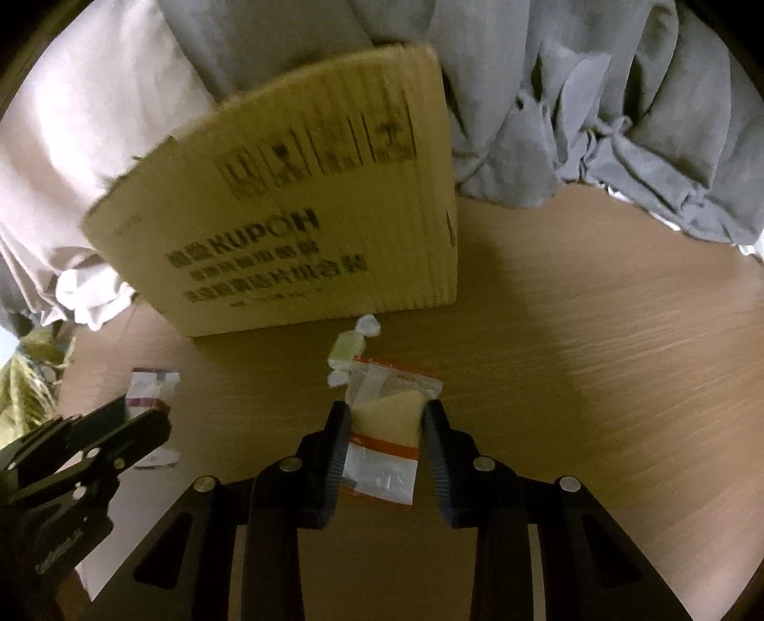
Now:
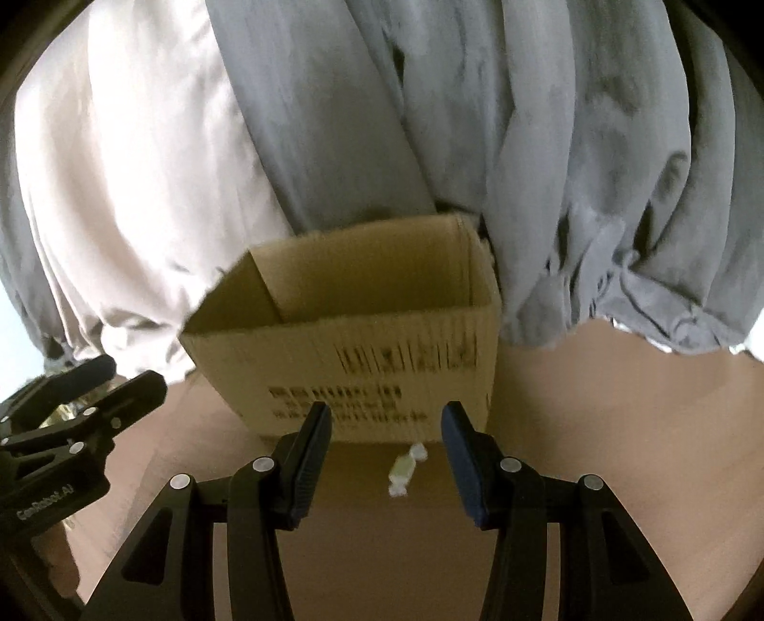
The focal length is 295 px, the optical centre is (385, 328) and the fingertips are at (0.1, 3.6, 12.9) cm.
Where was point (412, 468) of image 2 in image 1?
[359, 348]
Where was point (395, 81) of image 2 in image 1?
out of view
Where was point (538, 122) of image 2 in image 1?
out of view
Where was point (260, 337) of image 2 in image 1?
[137, 180]
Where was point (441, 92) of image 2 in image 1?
out of view
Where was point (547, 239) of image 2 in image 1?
[512, 58]
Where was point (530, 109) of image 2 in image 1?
out of view
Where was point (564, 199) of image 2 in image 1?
[532, 26]
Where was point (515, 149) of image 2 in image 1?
out of view
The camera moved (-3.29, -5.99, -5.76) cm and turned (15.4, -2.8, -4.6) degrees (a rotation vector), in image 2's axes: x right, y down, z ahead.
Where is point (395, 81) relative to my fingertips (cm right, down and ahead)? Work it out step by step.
Same point in image 1: out of view, so can't triangulate
Estimated depth ≈ 17.2 cm
Right of the camera ≈ 0.7 cm
Down from the camera ≈ -19.5 cm
Offset = (right, down, depth) - fingertips = (0.7, -19.5, 17.2) - (0.1, 3.6, 12.9) = (0.6, -23.1, 4.3) cm
If I closed now, would that point be between the fingertips? no
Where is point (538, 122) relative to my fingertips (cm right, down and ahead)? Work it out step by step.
Same point in image 1: out of view, so can't triangulate
Estimated depth ≈ 14.2 cm
Right of the camera ≈ 10.3 cm
Down from the camera ≈ -13.9 cm
Offset = (right, down, depth) - fingertips = (10.3, -13.9, 14.2) - (0.1, 3.6, 12.9) = (10.2, -17.5, 1.3) cm
If I closed now, would that point be between the fingertips? no
